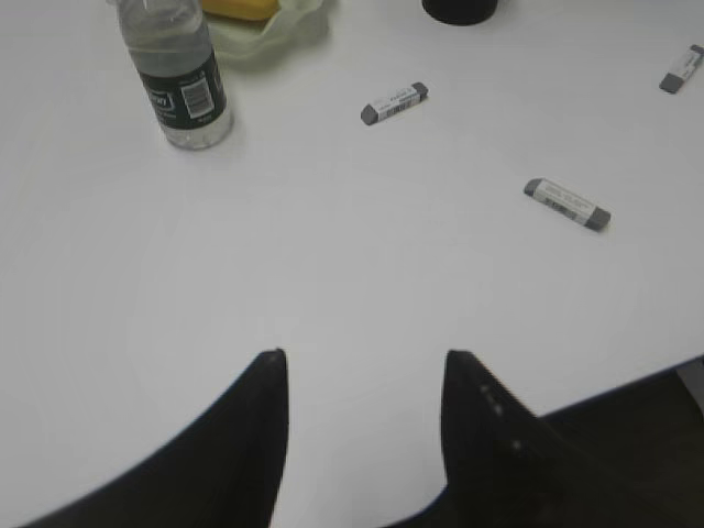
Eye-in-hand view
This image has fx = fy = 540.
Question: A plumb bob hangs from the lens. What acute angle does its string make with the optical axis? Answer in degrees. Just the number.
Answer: 31

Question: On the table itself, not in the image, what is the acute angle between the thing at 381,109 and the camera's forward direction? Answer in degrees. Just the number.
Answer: 58

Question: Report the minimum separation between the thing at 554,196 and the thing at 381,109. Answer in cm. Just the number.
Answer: 12.5

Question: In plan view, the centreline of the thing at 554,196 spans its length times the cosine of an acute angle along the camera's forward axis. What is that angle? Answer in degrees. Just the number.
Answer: 50

